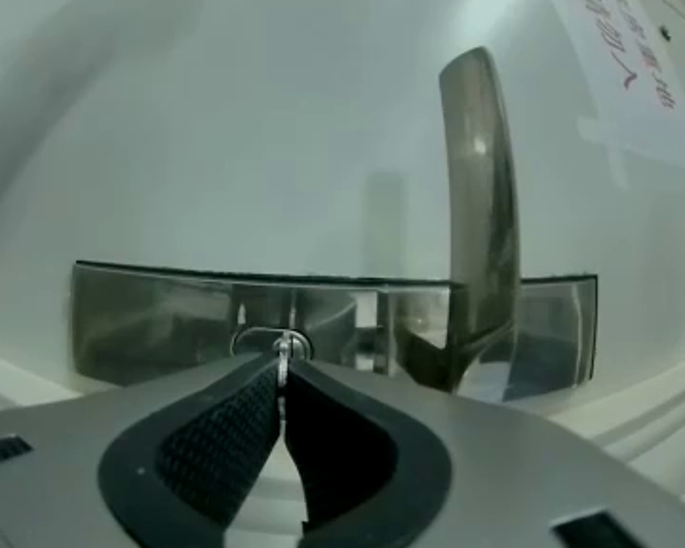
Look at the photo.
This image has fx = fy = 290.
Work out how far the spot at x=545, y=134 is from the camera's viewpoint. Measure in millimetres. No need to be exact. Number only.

169

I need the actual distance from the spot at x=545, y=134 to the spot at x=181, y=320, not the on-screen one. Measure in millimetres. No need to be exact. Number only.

259

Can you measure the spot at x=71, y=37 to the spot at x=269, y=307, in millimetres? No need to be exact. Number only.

282

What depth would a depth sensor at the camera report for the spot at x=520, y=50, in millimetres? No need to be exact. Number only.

168

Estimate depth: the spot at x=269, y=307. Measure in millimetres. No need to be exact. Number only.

145

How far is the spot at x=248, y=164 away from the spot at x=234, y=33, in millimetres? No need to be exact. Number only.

102

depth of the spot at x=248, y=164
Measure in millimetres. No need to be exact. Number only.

146

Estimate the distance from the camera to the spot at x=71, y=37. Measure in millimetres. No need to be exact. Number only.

122

